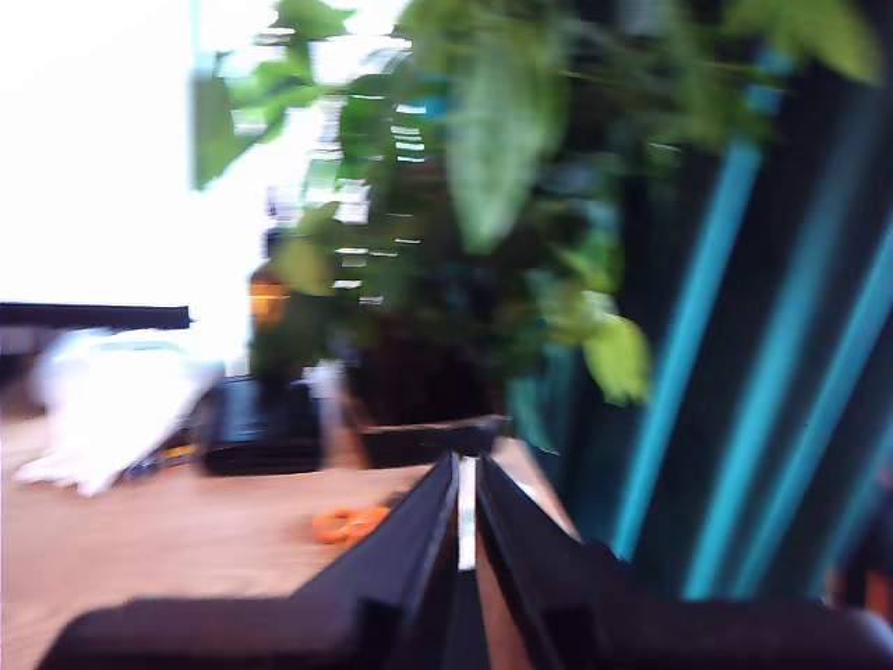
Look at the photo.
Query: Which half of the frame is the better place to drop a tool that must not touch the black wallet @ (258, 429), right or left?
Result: Right.
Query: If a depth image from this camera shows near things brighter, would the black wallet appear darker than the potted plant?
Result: Yes.
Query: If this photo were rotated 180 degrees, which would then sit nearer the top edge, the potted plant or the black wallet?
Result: The black wallet.
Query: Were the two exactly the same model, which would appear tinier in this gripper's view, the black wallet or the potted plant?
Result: The black wallet.
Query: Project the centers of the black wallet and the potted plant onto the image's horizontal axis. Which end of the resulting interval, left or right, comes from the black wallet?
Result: Left.
